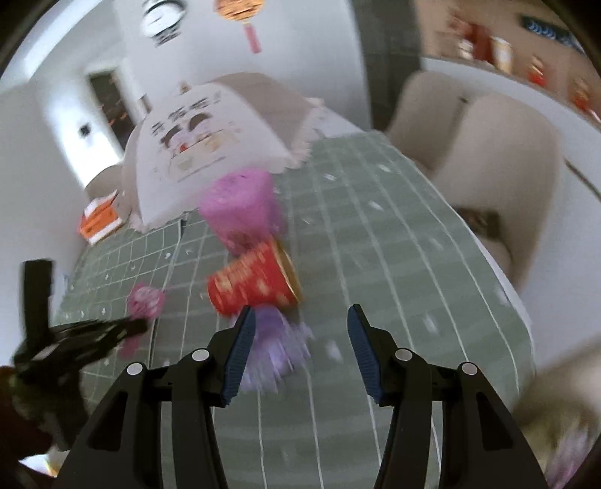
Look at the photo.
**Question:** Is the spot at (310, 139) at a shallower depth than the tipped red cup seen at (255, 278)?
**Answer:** No

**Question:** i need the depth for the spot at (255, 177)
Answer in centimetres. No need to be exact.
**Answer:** 26 centimetres

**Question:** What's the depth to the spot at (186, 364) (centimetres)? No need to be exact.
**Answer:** 7 centimetres

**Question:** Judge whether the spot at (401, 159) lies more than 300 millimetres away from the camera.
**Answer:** Yes

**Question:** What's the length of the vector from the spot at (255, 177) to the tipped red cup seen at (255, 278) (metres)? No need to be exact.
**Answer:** 0.12 metres

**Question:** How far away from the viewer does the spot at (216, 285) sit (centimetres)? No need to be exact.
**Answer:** 22 centimetres

